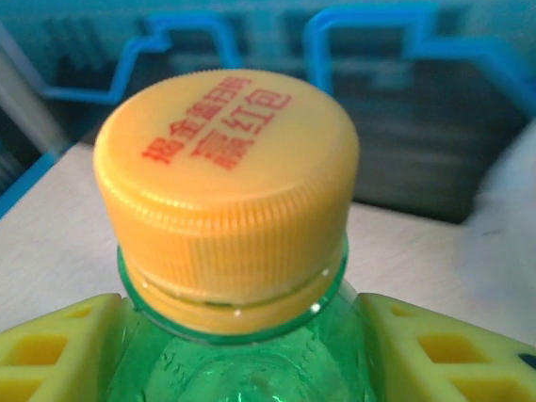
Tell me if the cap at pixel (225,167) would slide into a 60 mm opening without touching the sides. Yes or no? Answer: yes
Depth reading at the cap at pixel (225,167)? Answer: around 58 mm
